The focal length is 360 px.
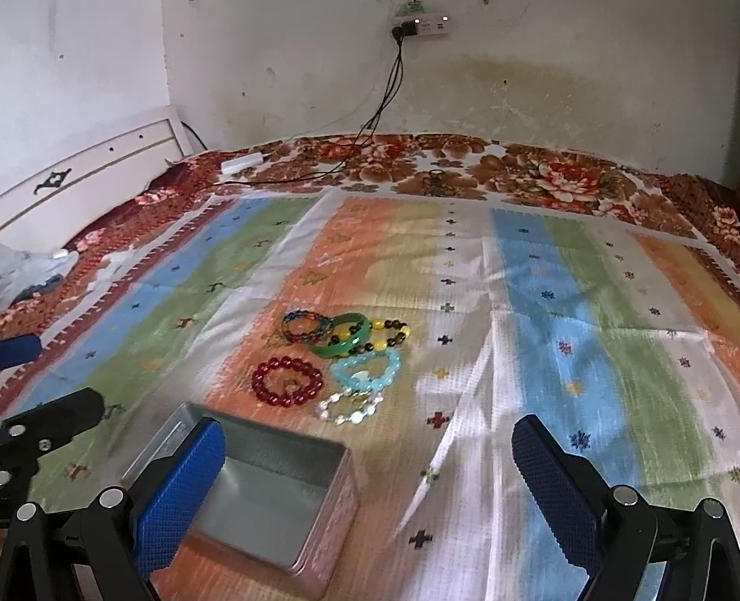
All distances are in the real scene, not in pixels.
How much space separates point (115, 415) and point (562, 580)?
43.1 cm

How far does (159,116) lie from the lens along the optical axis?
107.2 centimetres

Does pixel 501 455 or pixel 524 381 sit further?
pixel 524 381

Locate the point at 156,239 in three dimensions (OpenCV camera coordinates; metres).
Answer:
(-0.478, -0.145, 0.700)

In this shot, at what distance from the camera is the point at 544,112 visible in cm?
87.8

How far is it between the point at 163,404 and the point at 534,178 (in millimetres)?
936

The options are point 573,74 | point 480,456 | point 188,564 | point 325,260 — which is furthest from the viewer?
point 573,74

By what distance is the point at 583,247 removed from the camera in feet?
1.907

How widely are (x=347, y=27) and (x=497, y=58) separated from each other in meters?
0.457

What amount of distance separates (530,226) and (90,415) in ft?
2.380

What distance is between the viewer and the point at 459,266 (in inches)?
20.55

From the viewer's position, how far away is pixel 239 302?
469mm

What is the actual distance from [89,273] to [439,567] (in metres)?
0.806

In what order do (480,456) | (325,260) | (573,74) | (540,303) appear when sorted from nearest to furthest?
1. (480,456)
2. (540,303)
3. (325,260)
4. (573,74)

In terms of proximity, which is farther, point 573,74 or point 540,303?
point 573,74

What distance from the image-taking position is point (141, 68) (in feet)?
3.086

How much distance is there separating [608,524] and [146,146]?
1.435 m

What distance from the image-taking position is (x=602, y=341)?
365mm

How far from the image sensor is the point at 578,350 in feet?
1.165

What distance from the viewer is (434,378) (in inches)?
13.42

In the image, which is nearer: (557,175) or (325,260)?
(325,260)

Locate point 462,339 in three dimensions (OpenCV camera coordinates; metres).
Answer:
(0.102, 0.042, 0.385)

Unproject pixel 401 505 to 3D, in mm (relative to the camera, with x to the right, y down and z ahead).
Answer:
(23, 146, 228)
